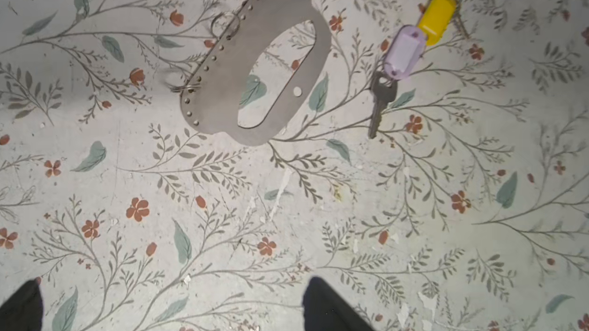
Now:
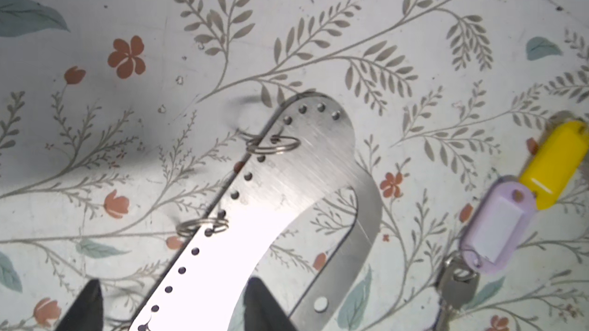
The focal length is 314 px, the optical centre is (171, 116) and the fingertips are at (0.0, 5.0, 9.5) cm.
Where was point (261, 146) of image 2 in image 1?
out of view
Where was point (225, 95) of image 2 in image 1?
out of view
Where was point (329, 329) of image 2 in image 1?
[303, 109]
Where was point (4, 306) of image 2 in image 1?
[113, 70]
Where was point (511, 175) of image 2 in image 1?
[411, 24]
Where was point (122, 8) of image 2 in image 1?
out of view
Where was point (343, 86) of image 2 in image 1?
out of view
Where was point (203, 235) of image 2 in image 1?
[225, 39]
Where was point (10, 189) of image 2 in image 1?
[120, 4]
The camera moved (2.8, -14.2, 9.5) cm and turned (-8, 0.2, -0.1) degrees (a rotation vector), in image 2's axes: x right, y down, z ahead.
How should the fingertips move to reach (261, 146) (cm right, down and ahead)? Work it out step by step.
Same point in image 1: out of view, so can't triangulate
Depth by eye ≈ 14.5 cm
Right of the camera = (x - centre x) × depth / focal length = (261 - 171) × 14.5 / 314 = 4.2 cm
Down from the camera = (y - centre y) × depth / focal length = (146 - 116) × 14.5 / 314 = 1.4 cm
Offset = (right, down, depth) - fingertips = (4.2, 1.4, 14.5) - (0.0, 5.0, 9.5) = (4.2, -3.6, 5.0) cm
Would closing now pinch that exact spot? no
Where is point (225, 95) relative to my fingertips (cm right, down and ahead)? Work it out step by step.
Same point in image 1: out of view, so can't triangulate
Depth by eye ≈ 14.2 cm
Right of the camera = (x - centre x) × depth / focal length = (225 - 171) × 14.2 / 314 = 2.4 cm
Down from the camera = (y - centre y) × depth / focal length = (95 - 116) × 14.2 / 314 = -0.9 cm
Offset = (right, down, depth) - fingertips = (2.4, -0.9, 14.2) - (0.0, 5.0, 9.5) = (2.4, -5.9, 4.7) cm
Would closing now pinch that exact spot? no
